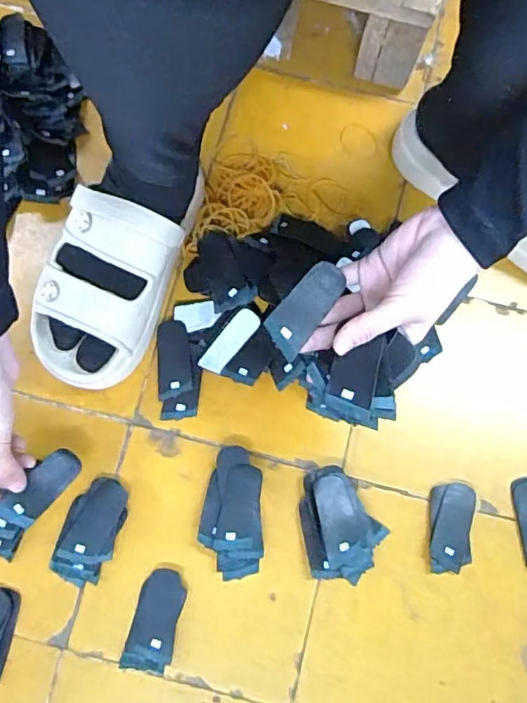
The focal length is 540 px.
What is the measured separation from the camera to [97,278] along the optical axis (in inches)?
18.52

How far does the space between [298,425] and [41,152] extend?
0.364 m

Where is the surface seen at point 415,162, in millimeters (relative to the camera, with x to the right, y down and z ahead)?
(153, -190, 545)

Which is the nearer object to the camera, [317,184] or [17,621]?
[17,621]

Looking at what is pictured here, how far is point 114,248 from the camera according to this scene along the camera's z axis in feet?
1.501

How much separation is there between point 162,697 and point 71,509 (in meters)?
0.175

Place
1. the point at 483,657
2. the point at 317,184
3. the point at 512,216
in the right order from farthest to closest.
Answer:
the point at 317,184, the point at 483,657, the point at 512,216

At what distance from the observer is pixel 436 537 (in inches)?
18.99

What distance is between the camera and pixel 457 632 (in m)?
0.463

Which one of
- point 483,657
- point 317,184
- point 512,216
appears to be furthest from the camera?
point 317,184

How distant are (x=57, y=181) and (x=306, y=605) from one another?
466mm

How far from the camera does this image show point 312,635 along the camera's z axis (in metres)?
0.470

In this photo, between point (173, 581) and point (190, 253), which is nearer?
point (173, 581)

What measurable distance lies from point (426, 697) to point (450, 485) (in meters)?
0.175

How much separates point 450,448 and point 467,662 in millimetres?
179

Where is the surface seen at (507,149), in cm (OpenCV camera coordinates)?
(15.2, -12.6, 33.8)

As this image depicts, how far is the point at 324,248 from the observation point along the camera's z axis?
1.744 ft

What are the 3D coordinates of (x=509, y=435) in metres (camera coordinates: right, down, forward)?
(0.231, 0.079, 0.509)

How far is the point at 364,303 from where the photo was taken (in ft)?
1.326

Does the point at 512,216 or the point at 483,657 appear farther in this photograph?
the point at 483,657

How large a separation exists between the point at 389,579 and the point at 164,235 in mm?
358

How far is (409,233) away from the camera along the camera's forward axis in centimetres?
38.0

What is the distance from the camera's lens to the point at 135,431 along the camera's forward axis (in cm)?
50.5
